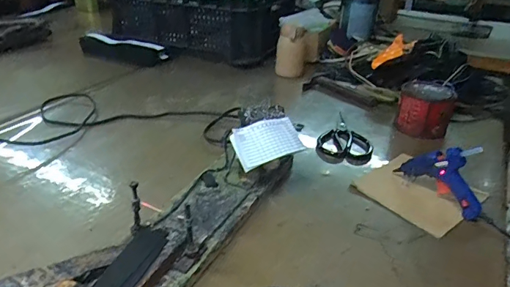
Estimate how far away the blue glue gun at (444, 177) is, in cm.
62.1
